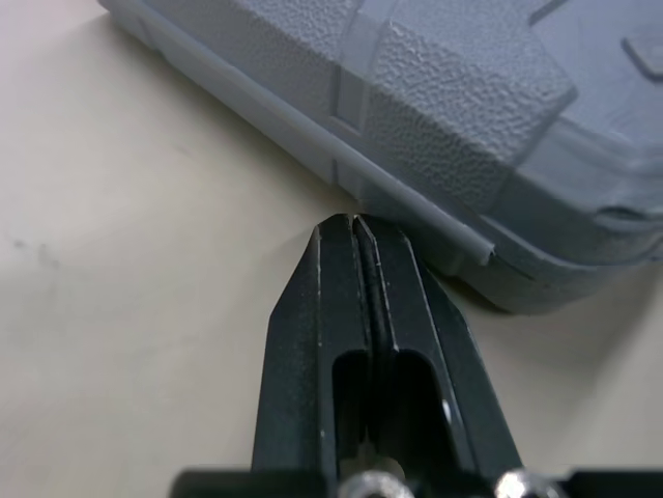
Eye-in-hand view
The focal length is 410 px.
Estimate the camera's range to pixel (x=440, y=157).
0.064 metres.
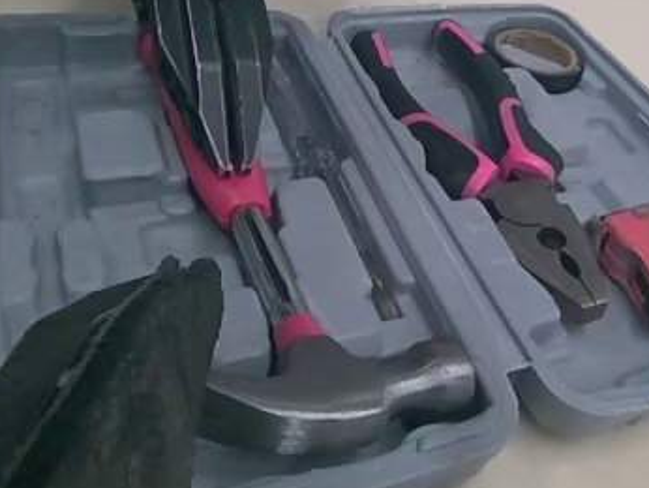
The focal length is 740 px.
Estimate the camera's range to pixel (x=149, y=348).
0.080 metres.
